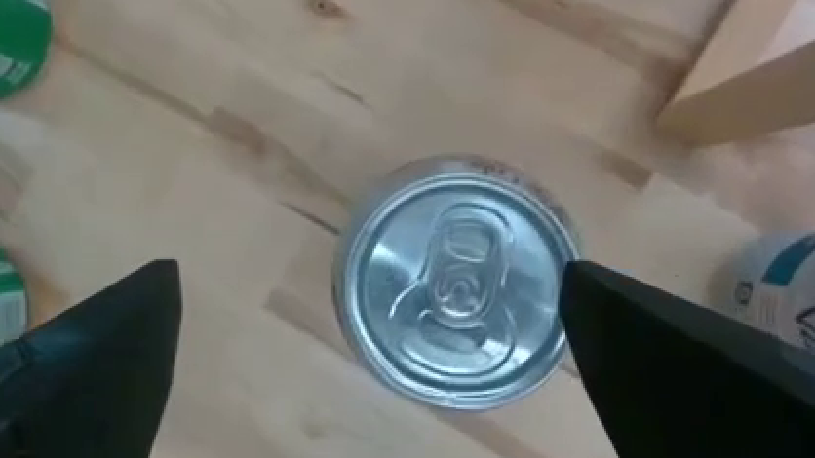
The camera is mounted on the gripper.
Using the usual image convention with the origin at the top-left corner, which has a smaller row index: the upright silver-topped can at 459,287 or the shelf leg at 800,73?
The shelf leg

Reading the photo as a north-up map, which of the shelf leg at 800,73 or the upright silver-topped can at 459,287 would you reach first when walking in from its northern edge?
The shelf leg

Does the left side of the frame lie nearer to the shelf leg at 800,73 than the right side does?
No

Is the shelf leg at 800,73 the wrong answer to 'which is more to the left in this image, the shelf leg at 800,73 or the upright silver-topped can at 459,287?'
Yes

